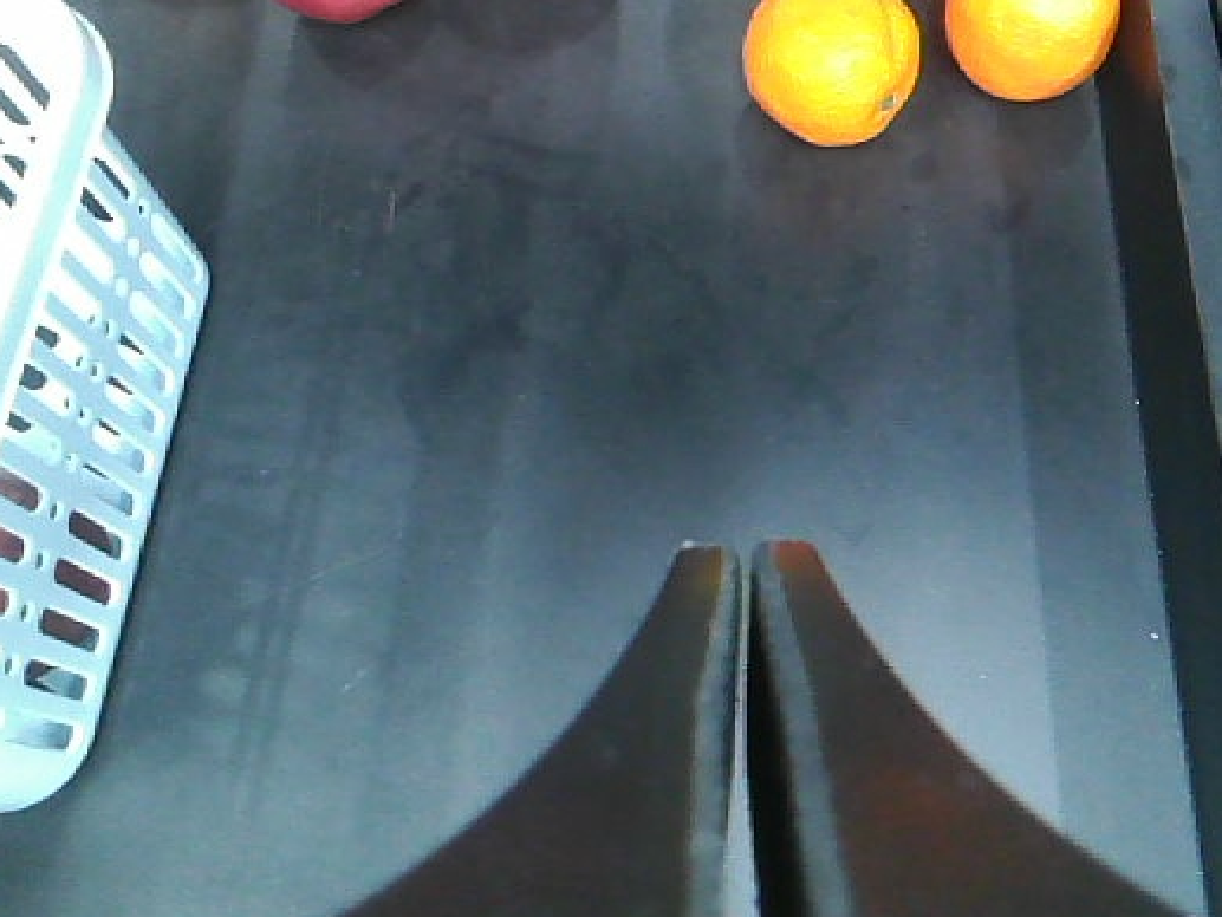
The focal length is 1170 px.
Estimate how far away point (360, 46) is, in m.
0.558
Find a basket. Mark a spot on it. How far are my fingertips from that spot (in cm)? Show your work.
Where the fingertips would meet: at (744, 633), depth ≈ 12.0 cm
Basket: at (93, 270), depth ≈ 40.5 cm
Forward = object depth − fingertip depth = 40.5 − 12.0 = 28.5 cm
Right of the fingertips ≈ -22.3 cm
Down from the fingertips ≈ -5.4 cm
Straight-line distance = √(forward² + right² + down²) = √(28.5² + (-22.3)² + (-5.4)²) = 36.6 cm
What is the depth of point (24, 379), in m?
0.448
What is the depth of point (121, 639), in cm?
44.0
